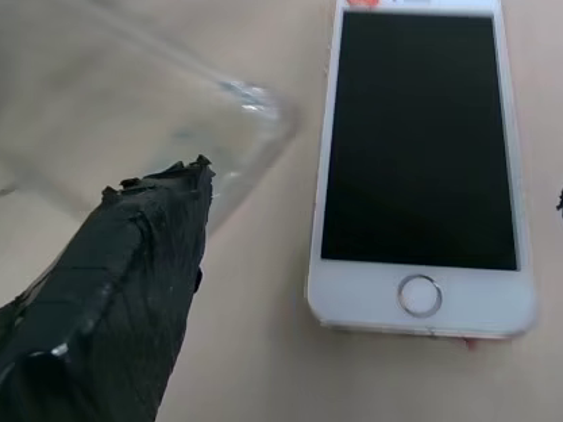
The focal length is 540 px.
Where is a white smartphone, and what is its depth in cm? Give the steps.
Pixel: (419, 154)
Edge pixels: (321, 148), (517, 163)
Apparent span = sqrt((517 - 321)^2 + (163 - 148)^2) = 197 px
Real span: about 5.4 cm
Distance = focal length * real span / apparent span = 540 * 5.4 / 197 = 14.8 cm
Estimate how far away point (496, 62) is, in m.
0.16
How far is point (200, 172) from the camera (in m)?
0.10
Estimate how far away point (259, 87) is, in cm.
16.3
